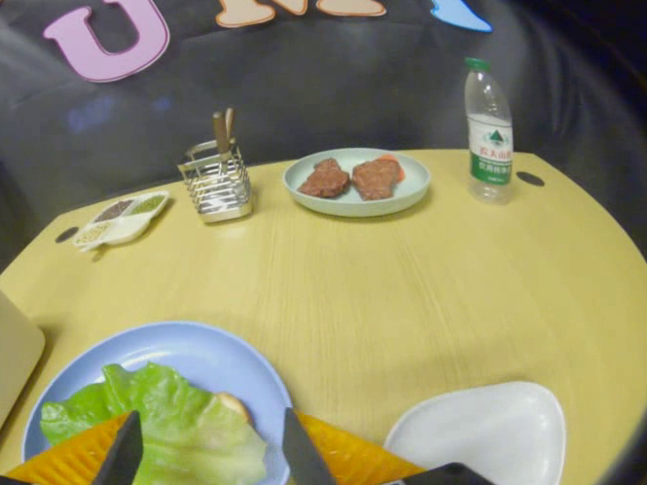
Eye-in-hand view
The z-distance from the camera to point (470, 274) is 302 millimeters.
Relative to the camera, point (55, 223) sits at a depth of 624 millimeters.
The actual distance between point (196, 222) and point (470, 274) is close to 388 millimeters.
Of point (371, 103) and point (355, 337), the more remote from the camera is point (371, 103).
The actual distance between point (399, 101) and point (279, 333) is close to 651 millimeters.
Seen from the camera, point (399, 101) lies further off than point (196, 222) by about 192 millimeters.
